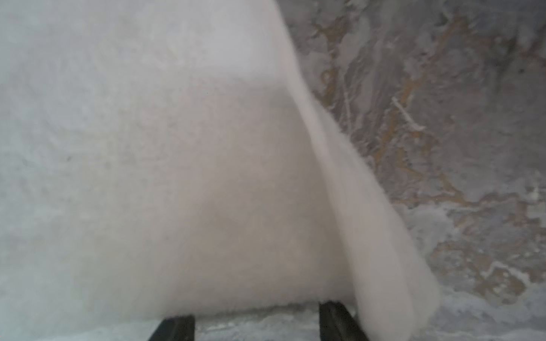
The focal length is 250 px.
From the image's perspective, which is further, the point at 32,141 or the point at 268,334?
the point at 268,334

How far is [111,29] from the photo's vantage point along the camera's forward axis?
7.7 cm

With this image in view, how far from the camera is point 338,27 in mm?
86

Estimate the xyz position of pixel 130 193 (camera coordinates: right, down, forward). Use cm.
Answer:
(-5.2, 0.8, 8.9)

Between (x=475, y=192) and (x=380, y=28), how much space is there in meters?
0.072

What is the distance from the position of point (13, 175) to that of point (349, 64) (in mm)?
123

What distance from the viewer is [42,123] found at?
0.262 ft

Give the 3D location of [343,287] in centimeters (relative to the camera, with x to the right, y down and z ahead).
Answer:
(2.9, 4.5, 10.8)

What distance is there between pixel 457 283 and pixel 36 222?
0.169 metres

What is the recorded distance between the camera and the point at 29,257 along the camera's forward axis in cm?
8.9

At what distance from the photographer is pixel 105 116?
8.2 centimetres

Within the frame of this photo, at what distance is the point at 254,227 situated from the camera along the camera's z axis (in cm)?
9.8

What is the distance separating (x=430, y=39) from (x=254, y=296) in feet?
0.368

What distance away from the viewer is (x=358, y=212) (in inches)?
4.00

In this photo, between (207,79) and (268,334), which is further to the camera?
(268,334)

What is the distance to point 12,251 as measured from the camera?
88mm

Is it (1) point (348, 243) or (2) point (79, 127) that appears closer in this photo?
(2) point (79, 127)

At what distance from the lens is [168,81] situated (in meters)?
0.082

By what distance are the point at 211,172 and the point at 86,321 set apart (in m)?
0.075

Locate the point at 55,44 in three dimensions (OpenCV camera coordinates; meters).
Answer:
(-0.070, -0.038, 0.075)

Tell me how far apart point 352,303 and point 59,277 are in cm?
11.6
